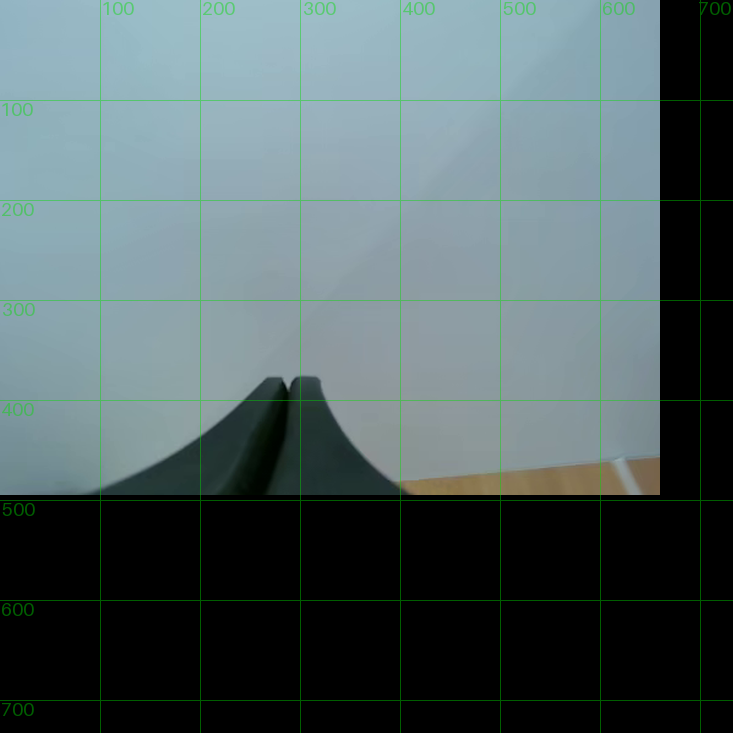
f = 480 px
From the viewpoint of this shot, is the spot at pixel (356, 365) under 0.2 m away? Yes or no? No
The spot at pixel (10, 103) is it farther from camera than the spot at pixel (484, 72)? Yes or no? Yes
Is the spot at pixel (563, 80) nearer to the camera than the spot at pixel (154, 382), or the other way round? Looks like the spot at pixel (563, 80).
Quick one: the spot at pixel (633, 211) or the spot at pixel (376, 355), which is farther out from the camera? The more distant is the spot at pixel (376, 355).
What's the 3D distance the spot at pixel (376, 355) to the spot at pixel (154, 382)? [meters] 0.263 m or so.
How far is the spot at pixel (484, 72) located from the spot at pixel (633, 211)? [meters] It comes to 0.165 m.
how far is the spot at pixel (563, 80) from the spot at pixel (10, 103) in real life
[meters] That's roughly 0.442 m.
